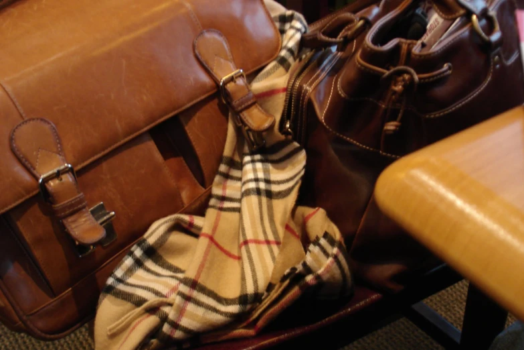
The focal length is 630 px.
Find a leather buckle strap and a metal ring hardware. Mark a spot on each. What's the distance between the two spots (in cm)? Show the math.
Leather buckle strap: at (57, 182), depth ≈ 70.8 cm
Metal ring hardware: at (480, 29), depth ≈ 68.0 cm
Difference in the image plane ≈ 49.5 cm
Depth difference = 70.8 - 68.0 = 2.8 cm
Straight-line distance = √(difference in the image plane² + depth difference²) = √(49.5² + 2.8²) = 49.6 cm
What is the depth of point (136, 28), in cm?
77.2
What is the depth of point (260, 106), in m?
0.822
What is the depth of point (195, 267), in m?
0.739
